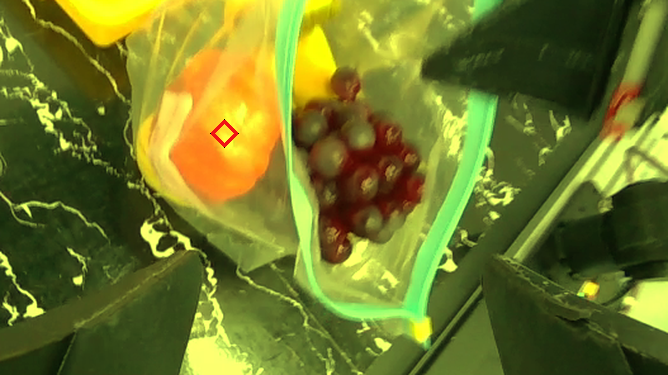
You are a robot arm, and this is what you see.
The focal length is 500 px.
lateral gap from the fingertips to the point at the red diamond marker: Left 5.8 cm.
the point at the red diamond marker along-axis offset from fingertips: 10.0 cm.
